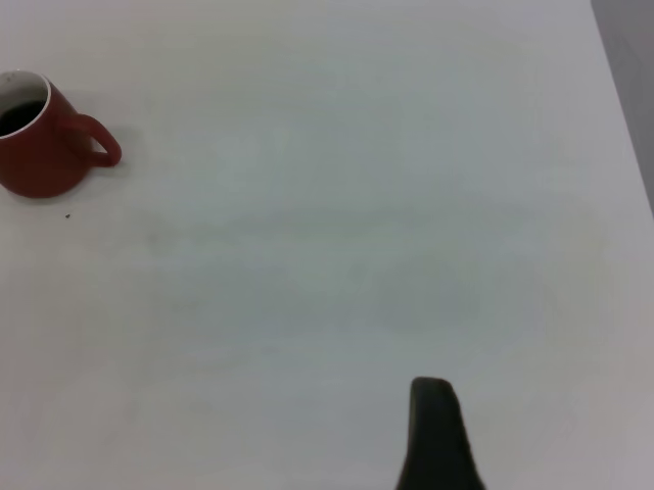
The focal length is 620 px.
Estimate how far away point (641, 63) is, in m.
0.807
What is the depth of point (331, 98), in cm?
62.1
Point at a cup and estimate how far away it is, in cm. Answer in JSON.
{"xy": [36, 153], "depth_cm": 52.8}
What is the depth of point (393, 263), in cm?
53.0
